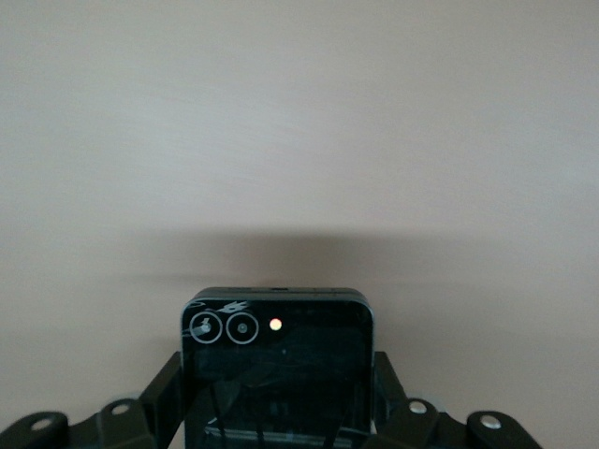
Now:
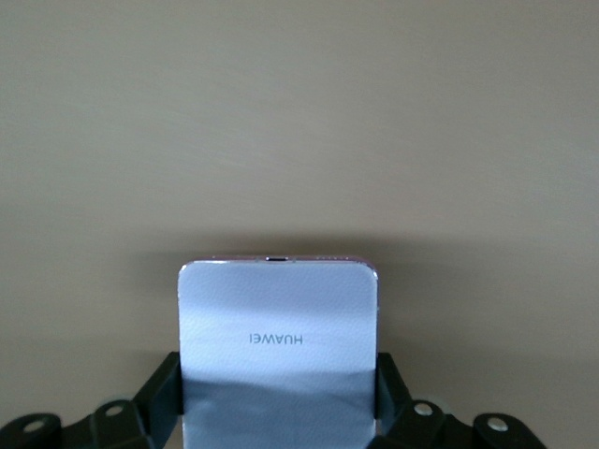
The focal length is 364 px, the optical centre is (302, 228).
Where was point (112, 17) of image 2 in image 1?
[184, 90]
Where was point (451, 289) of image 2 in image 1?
[470, 306]
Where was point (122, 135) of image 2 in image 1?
[192, 188]
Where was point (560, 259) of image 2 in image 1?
[557, 277]
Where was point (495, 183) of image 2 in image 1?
[504, 217]
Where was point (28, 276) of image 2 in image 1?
[113, 311]
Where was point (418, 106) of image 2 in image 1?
[440, 156]
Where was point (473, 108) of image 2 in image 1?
[484, 156]
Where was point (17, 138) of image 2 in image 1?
[103, 195]
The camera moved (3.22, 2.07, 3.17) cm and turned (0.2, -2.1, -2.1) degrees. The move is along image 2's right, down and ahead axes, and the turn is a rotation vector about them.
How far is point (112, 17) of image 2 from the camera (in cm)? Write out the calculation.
In image 1: (184, 90)
Lens distortion: small
With the camera's turn undone = (184, 90) rotated by (-0.2, 2.1, 2.1) degrees = (204, 89)
Shift in x = 204 - 112 = 92 px
Pixels from centre = 204 - 302 = -98 px
Depth = (focal length * move right - pixels from centre * move ahead) / shift = (364 * 3.22 - (-98) * 3.17) / 92 = (1172.08 - (-310.66)) / 92 = 1482.74 / 92 = 16.1 cm
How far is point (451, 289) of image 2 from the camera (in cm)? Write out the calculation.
In image 1: (470, 306)
Lens distortion: small
With the camera's turn undone = (470, 306) rotated by (-0.2, 2.1, 2.1) degrees = (484, 315)
Shift in x = 484 - 451 = 33 px
Pixels from centre = 484 - 302 = 182 px
Depth = (focal length * move right - pixels from centre * move ahead) / shift = (364 * 3.22 - 182 * 3.17) / 33 = (1172.08 - 576.94) / 33 = 595.14 / 33 = 18.0 cm
